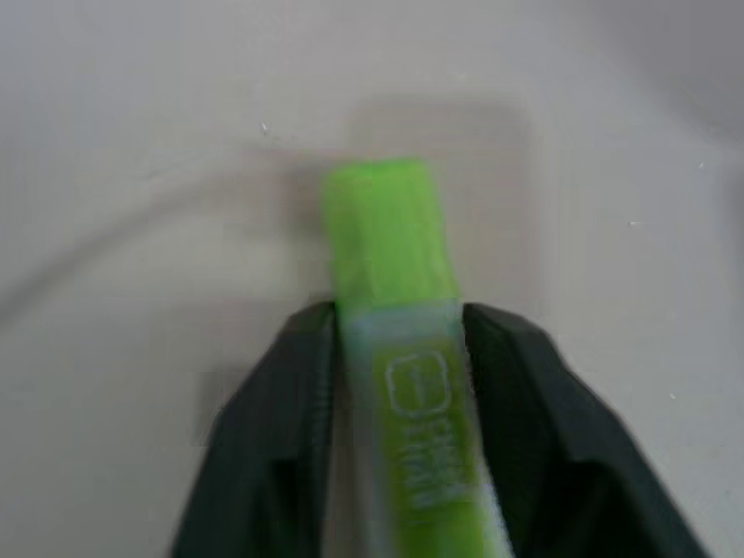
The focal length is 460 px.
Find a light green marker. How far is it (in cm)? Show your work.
Position in the image: (395, 292)
Edges: (348, 377), (465, 353)
Span in the image = √((465 - 348)² + (377 - 353)²) = 119 px
Real span ≈ 2.4 cm
Distance from the camera = focal length · real span / span in the image = 460 · 2.4 / 119 = 9.3 cm
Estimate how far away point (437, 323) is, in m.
0.091
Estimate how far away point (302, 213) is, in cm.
10.4
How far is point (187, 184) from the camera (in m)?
0.105
